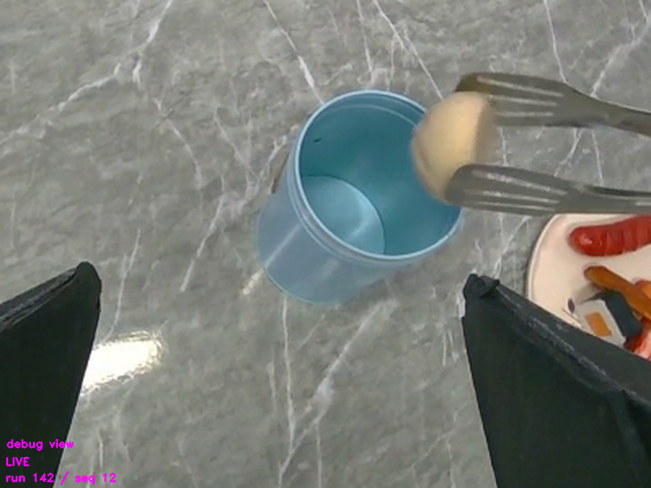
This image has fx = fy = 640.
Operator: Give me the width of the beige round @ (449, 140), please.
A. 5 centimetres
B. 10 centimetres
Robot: A.
